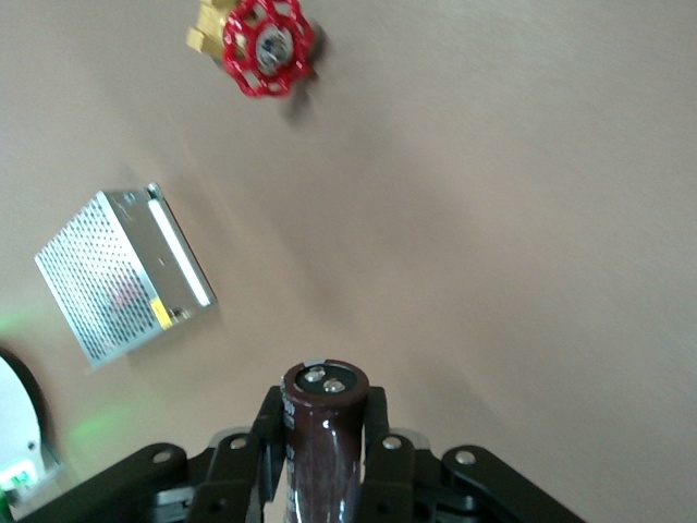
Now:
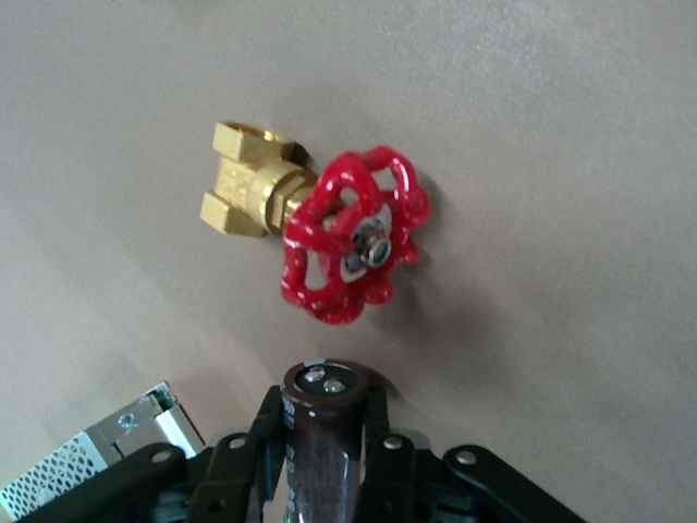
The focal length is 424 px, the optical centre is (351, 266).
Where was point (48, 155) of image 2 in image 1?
[86, 17]
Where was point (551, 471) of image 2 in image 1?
[380, 210]
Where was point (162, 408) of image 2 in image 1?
[152, 197]
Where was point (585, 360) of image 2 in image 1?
[397, 134]
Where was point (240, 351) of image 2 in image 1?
[207, 153]
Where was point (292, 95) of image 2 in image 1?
out of view
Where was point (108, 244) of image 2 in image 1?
[125, 83]
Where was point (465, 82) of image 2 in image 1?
out of view
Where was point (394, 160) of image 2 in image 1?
out of view
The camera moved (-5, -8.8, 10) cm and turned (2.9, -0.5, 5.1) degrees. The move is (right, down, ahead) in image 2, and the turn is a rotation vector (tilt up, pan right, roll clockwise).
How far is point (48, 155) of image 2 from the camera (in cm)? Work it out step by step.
In image 1: (86, 17)
Lens distortion: small
With the camera's turn undone = (86, 17) rotated by (-2.9, 0.5, -5.1) degrees = (79, 70)
Disparity in y = 70 - 155 = -85 px
Pixels from centre = 70 - 266 = -196 px
Depth = (focal length * move down - pixels from centre * move ahead) / disparity = (424 * (-8.8) - (-196) * 10) / (-85) = (-3731.2 - (-1960)) / (-85) = -1771.2 / (-85) = 20.8 cm
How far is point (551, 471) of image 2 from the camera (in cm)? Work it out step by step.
In image 1: (380, 210)
Lens distortion: small
With the camera's turn undone = (380, 210) rotated by (-2.9, 0.5, -5.1) degrees = (379, 229)
Disparity in y = 229 - 471 = -242 px
Pixels from centre = 229 - 266 = -37 px
Depth = (focal length * move down - pixels from centre * move ahead) / disparity = (424 * (-8.8) - (-37) * 10) / (-242) = (-3731.2 - (-370)) / (-242) = -3361.2 / (-242) = 13.9 cm
